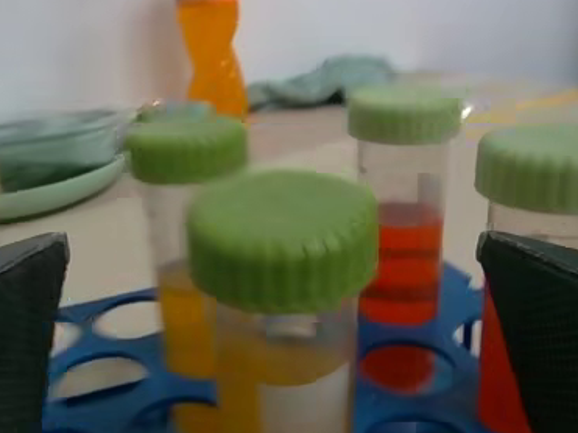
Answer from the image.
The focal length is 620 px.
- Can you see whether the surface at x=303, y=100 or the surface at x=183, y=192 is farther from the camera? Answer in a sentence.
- The surface at x=303, y=100 sits farther back.
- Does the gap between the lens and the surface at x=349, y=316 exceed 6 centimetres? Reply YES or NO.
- YES
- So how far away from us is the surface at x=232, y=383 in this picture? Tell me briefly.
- Roughly 11.6 centimetres from the viewpoint.
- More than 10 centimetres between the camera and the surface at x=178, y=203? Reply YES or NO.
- YES
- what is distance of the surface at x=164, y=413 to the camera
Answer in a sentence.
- The depth is 16.5 centimetres.
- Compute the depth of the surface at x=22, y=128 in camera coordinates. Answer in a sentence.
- I'd estimate 52.4 centimetres.
